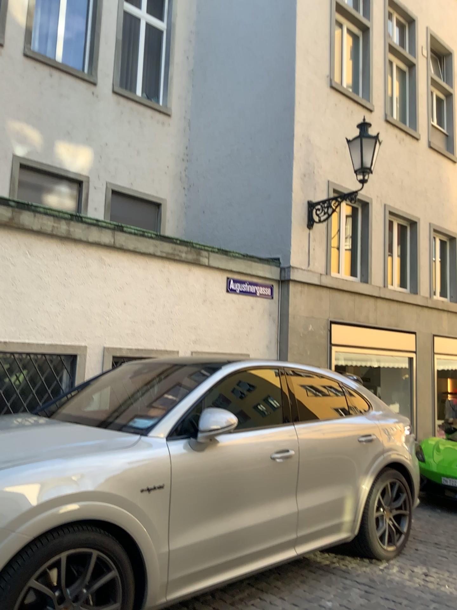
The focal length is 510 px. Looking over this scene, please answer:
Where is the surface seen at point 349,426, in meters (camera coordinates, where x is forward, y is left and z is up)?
(4.06, -0.98, -1.03)

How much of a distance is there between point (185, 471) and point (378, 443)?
2025 mm

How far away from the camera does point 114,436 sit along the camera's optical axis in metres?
2.91

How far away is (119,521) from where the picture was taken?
253cm

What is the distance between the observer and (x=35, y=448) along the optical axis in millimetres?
2648

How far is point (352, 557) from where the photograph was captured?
417cm

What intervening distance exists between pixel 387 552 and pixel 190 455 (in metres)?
2.32

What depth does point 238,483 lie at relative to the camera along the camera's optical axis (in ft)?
10.3

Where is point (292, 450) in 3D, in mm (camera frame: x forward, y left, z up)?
(3527, -454, -1058)

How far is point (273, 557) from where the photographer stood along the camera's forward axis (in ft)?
10.8

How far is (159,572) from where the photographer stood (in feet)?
8.84

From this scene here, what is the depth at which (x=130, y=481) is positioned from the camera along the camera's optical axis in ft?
8.65

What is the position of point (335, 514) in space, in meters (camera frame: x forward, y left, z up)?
(3.80, -0.81, -1.62)

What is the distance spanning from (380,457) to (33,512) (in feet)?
9.72

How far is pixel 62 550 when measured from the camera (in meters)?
2.33
